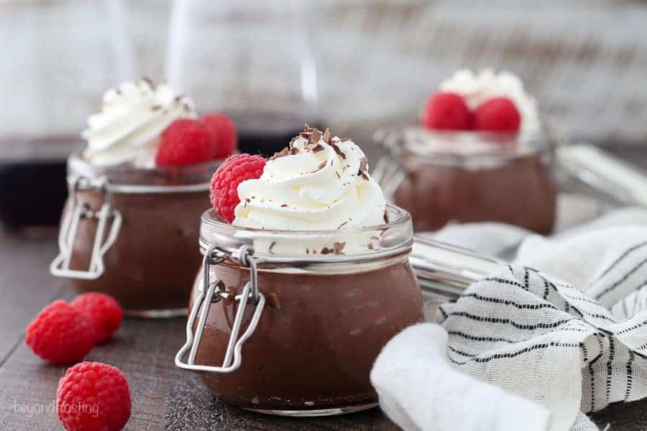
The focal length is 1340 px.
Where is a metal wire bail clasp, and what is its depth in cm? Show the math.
Pixel: (216, 296)
Opposite edges: (204, 371), (243, 246)
Span in the image = sqrt((243 - 204)^2 + (371 - 246)^2) = 131 px
Physical span ≈ 4.2 cm
Distance from the camera = focal length * physical span / span in the image = 1340 * 4.2 / 131 = 43.0 cm
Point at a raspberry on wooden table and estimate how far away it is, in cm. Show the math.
Pixel: (60, 334)
Opposite edges: (26, 329), (94, 339)
Span in the image = sqrt((94 - 26)^2 + (339 - 329)^2) = 69 px
Physical span ≈ 2.5 cm
Distance from the camera = focal length * physical span / span in the image = 1340 * 2.5 / 69 = 48.6 cm
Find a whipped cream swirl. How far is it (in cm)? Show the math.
Pixel: (313, 187)
Opposite edges: (241, 197), (373, 180)
Span in the image = sqrt((373 - 241)^2 + (197 - 180)^2) = 133 px
Physical span ≈ 4.5 cm
Distance from the camera = focal length * physical span / span in the image = 1340 * 4.5 / 133 = 45.3 cm
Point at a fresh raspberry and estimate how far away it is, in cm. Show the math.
Pixel: (232, 181)
Opposite edges: (216, 211), (249, 155)
Span in the image = sqrt((249 - 216)^2 + (211 - 155)^2) = 65 px
Physical span ≈ 2.3 cm
Distance from the camera = focal length * physical span / span in the image = 1340 * 2.3 / 65 = 47.4 cm
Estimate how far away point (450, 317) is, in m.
0.48
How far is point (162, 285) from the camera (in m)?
0.55
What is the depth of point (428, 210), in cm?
65.6
